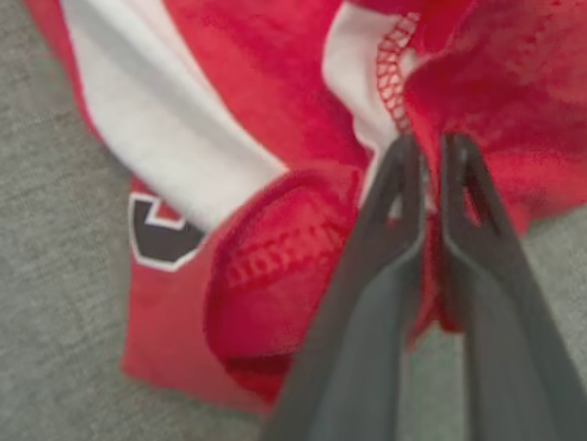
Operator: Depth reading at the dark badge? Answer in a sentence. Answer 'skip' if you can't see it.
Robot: The dark badge sits about 11.0 centimetres away.
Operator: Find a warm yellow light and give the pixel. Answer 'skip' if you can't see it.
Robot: skip
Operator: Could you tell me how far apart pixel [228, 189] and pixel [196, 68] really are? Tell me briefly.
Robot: Around 2.2 centimetres, point to point.
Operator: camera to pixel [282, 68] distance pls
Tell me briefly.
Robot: Close to 11.1 centimetres.
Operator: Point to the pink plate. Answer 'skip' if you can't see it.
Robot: skip
